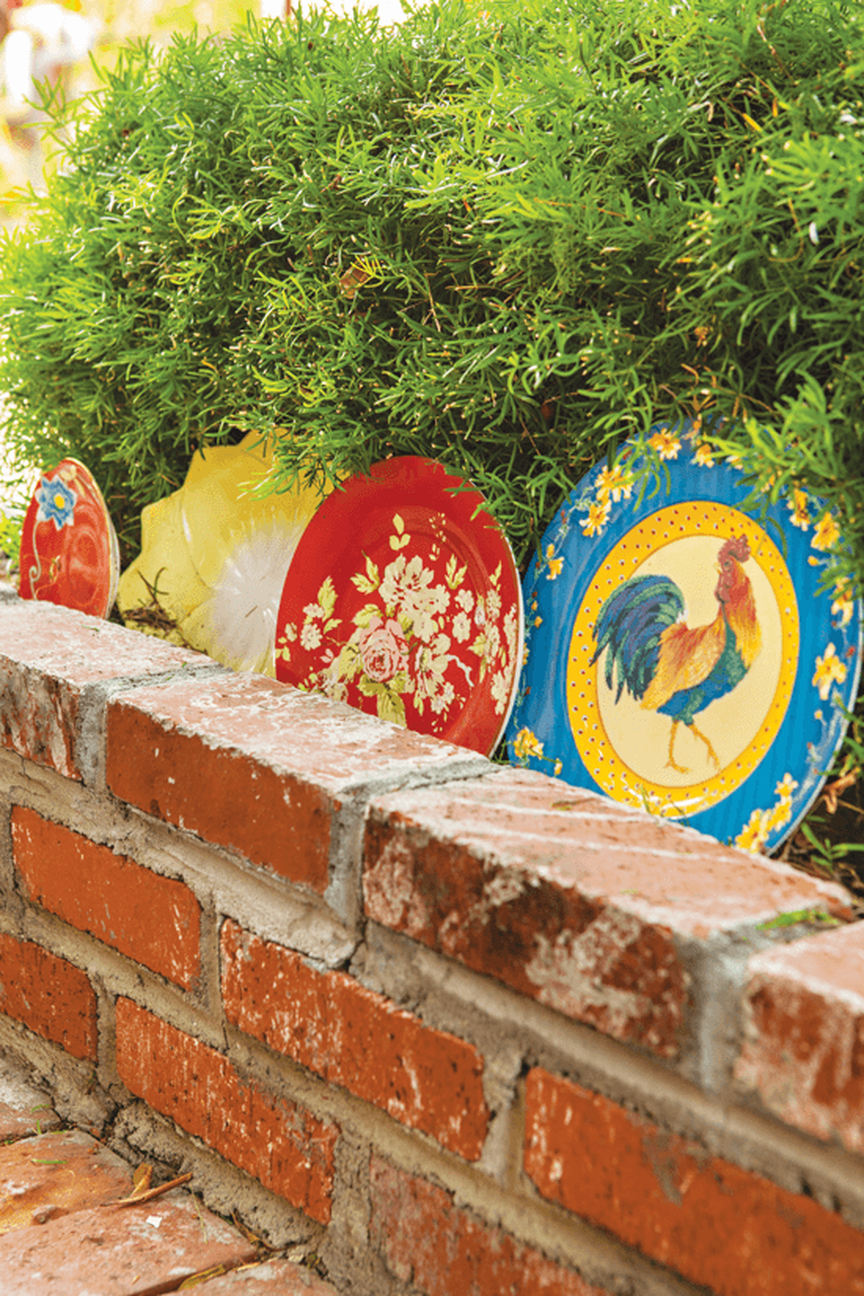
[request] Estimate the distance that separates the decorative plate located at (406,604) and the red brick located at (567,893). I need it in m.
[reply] 0.322
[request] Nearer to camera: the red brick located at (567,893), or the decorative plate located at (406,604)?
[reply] red brick
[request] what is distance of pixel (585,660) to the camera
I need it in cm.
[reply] 82.6
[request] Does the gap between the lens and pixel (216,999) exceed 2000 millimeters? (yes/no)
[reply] No.
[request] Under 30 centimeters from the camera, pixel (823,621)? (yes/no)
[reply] No.
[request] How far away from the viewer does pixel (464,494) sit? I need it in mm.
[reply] 894
